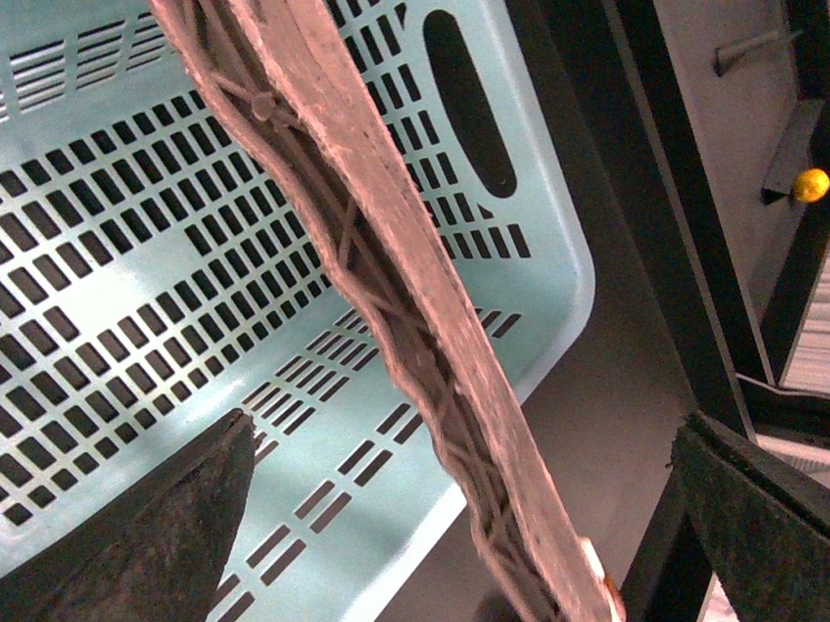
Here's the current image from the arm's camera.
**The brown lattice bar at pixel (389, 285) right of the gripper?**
No.

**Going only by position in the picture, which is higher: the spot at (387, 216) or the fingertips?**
The spot at (387, 216).

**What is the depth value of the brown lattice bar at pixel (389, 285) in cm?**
8.3 cm.

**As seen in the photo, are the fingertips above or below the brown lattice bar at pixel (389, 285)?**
Below.

